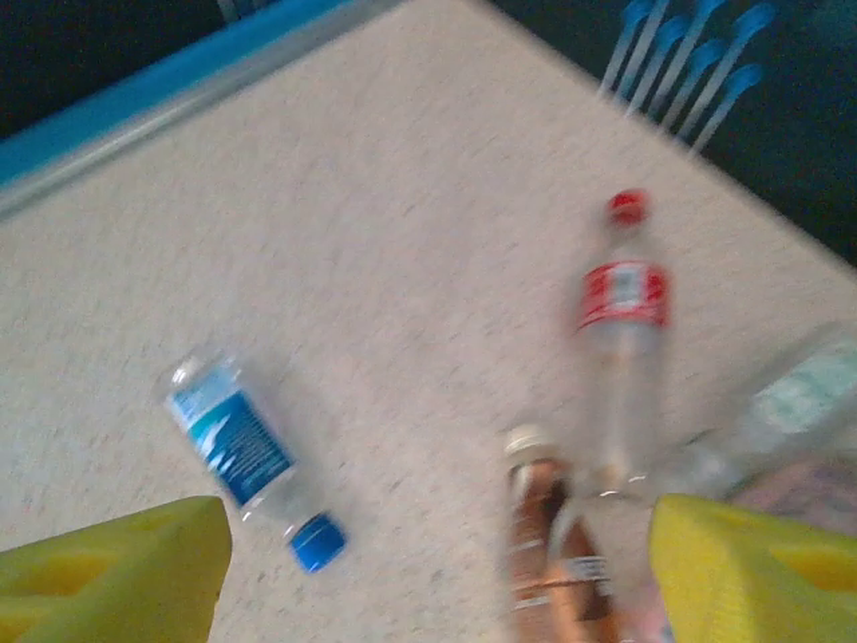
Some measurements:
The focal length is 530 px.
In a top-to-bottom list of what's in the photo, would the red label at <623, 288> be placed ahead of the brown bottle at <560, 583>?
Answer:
yes
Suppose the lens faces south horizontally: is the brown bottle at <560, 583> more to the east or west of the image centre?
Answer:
west
